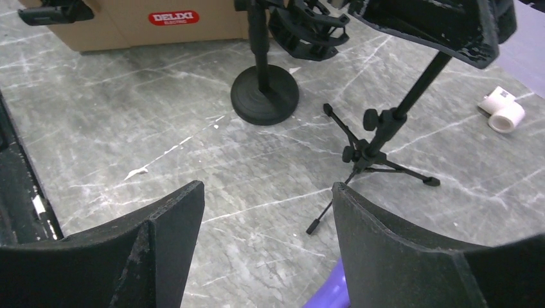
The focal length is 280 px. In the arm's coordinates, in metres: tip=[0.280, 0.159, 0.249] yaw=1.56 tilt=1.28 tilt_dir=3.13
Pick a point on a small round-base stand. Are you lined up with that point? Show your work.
Small round-base stand: at (265, 89)
Spot straight below the gripper: (275, 239)
Gap right in the image ≈ -0.016 m
Gap up in the image ≈ 0.220 m
Image right, in the arm's axes = (cos(yaw), sin(yaw)) = (cos(1.56), sin(1.56)) = (0.011, 1.000)
Image up, in the arm's axes = (-sin(yaw), cos(yaw)) = (-1.000, 0.011)
Move = gap right × image right + gap up × image up = -0.016 × (0.011, 1.000) + 0.220 × (-1.000, 0.011) = (-0.220, -0.014) m
Goal = tip + move = (0.280, 0.159) + (-0.220, -0.014) = (0.060, 0.145) m
Distance to move = √((-0.220)² + (-0.014)²) = 0.220 m
Lined up (within 0.02 m)? 0.220 ≥ 0.02, so no
